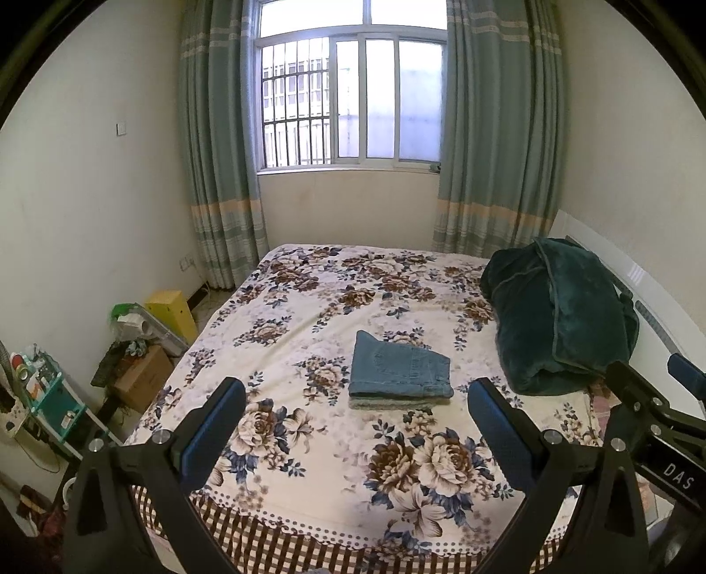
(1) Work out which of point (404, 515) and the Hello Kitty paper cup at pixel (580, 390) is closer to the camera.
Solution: I don't see any Hello Kitty paper cup in this image.
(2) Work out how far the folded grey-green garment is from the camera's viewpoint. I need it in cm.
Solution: About 75.5 centimetres
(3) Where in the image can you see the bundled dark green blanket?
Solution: (561, 318)
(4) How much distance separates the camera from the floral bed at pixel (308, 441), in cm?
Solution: About 65.4 centimetres
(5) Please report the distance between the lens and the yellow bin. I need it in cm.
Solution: About 144.1 centimetres
